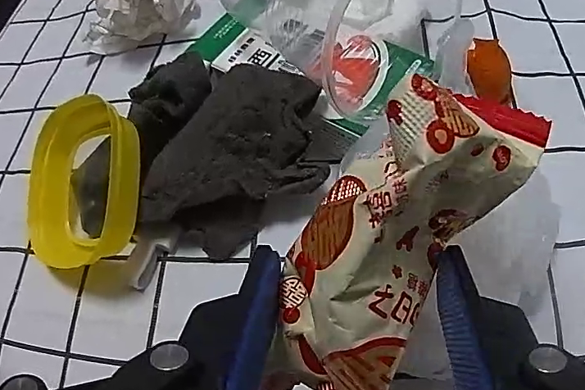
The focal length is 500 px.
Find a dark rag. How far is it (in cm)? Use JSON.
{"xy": [238, 152], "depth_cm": 19.7}
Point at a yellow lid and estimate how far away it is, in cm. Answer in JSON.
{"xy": [83, 119], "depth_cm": 20.5}
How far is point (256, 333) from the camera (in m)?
0.092
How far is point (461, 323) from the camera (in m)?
0.093
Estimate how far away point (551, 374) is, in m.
0.072
